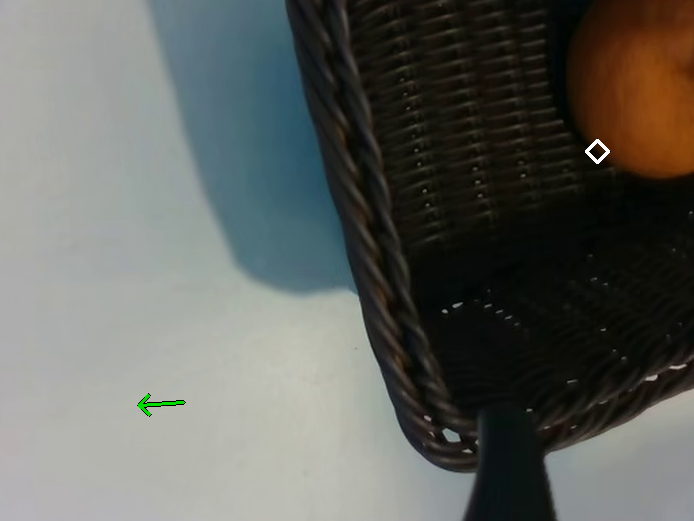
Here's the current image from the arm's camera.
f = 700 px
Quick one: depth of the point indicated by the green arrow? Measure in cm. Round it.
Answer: 31 centimeters, roughly.
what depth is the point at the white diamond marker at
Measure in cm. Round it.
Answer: Somewhere near 33 centimeters.
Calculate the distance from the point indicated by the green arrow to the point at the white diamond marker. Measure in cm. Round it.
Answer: Somewhere around 24 centimeters.
